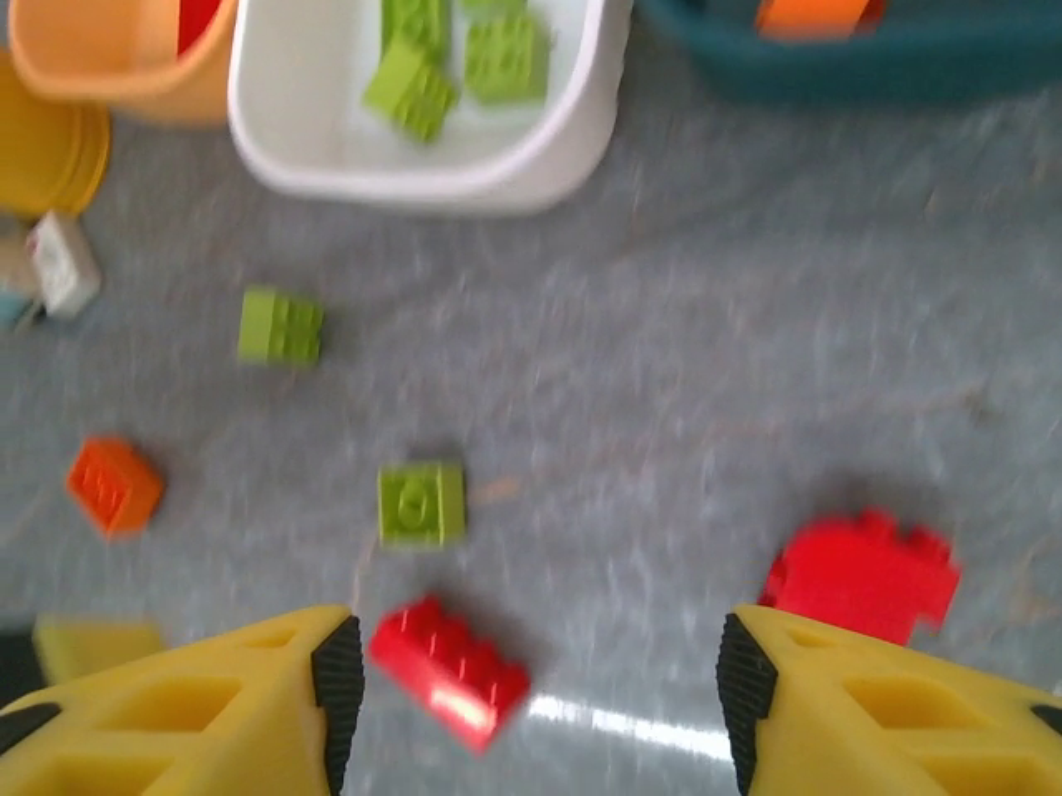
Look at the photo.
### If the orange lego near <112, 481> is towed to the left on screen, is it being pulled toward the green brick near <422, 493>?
No

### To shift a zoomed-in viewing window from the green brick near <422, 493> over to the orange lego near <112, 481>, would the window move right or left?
Left

